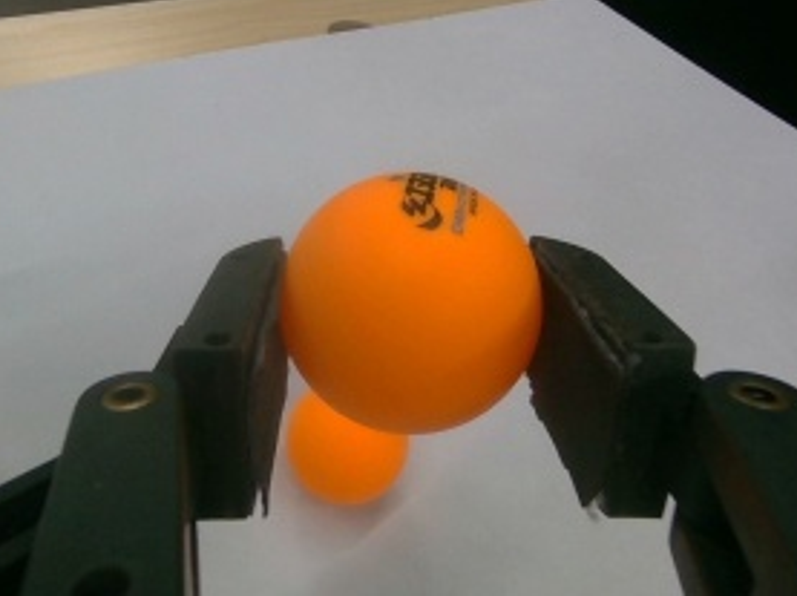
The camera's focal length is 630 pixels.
I want to know how far the orange ball seen at (410, 286) is from the camera.
A. 3 in
B. 6 in
C. 1 in
Answer: A
Is the orange ball seen at (410, 286) more than 1.9 in in width?
A. No
B. Yes
Answer: A
